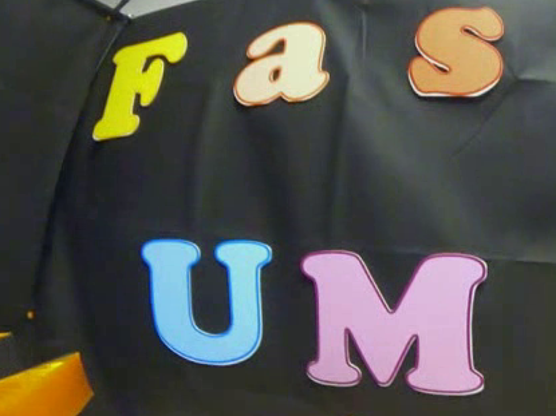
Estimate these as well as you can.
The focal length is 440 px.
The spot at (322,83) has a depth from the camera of 78.0 centimetres.
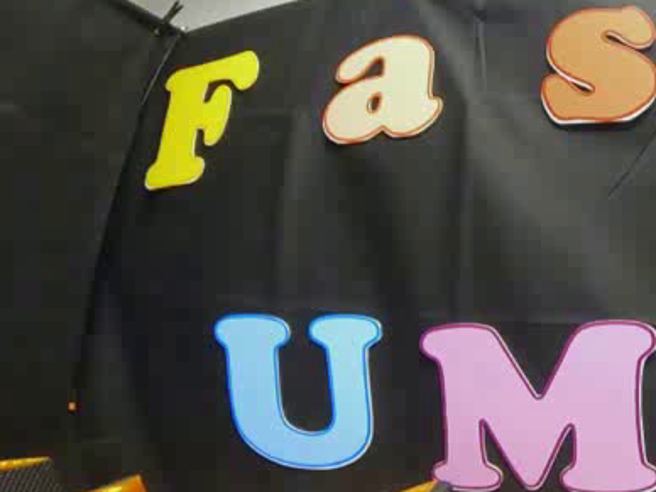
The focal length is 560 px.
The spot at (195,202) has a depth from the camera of 122.5 centimetres.
